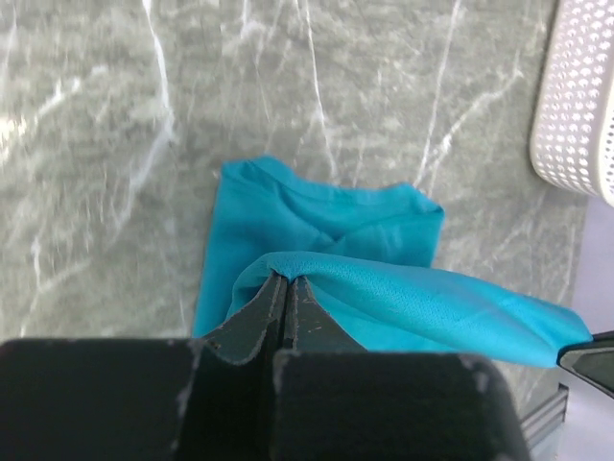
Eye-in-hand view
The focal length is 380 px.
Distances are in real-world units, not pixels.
The straight-line distance between pixel x=304, y=320 and pixel x=393, y=216 is 25.8 centimeters.
The distance from the camera to pixel x=377, y=196 is 32.7 centimeters.
The actual distance between pixel x=542, y=22 and pixel x=377, y=196 is close to 30.7 centimeters.
Pixel x=397, y=185 lies at a distance from pixel x=106, y=314 of about 25.1 centimeters.
